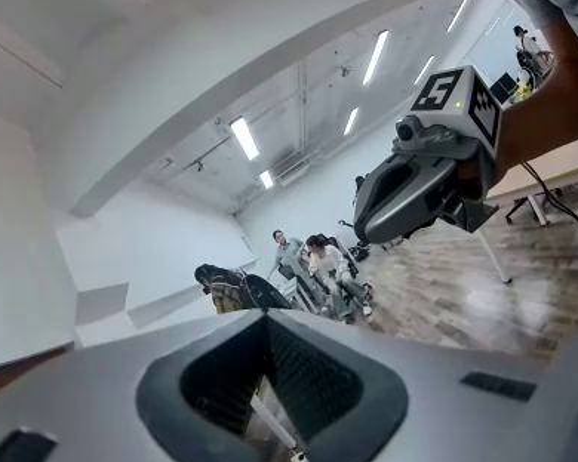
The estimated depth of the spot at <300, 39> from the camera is 0.98 m.
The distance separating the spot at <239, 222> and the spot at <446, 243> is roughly 4.40 m.
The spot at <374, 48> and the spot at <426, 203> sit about 4.12 m from each other.
